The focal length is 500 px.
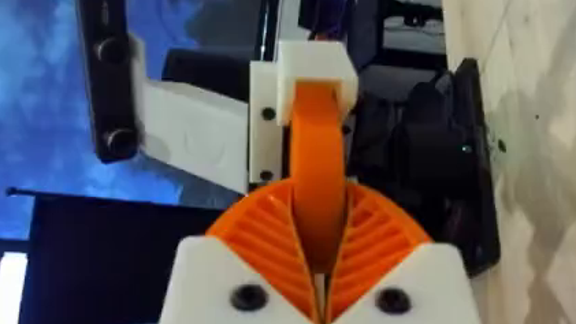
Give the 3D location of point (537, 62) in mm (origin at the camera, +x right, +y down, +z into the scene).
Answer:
(180, -72, 354)

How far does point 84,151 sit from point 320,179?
7.975 feet

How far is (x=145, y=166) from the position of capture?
93.93 inches

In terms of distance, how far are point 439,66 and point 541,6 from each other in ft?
7.268

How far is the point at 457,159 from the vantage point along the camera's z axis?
0.420 m

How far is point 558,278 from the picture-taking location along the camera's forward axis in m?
0.305

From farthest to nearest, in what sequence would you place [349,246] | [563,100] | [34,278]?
[34,278]
[563,100]
[349,246]

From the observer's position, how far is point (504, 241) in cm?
38.4

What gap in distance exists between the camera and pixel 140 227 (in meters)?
1.603

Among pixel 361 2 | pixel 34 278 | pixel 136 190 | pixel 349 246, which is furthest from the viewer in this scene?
pixel 136 190

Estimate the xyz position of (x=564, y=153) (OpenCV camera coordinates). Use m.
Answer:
(0.176, -0.005, 0.311)

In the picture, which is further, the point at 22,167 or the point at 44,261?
the point at 22,167

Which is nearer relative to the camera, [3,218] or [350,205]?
[350,205]

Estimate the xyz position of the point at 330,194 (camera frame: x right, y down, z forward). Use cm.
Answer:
(1.5, 1.1, 17.4)

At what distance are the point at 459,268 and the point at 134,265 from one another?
5.015 feet

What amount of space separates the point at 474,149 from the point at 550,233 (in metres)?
0.120

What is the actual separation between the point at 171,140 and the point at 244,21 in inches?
88.93

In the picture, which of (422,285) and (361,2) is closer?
(422,285)

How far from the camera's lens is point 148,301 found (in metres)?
1.522

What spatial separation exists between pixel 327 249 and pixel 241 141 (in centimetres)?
15.0

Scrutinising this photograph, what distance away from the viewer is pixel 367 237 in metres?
0.165

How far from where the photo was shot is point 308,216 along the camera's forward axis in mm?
175

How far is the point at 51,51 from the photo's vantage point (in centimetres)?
250.7
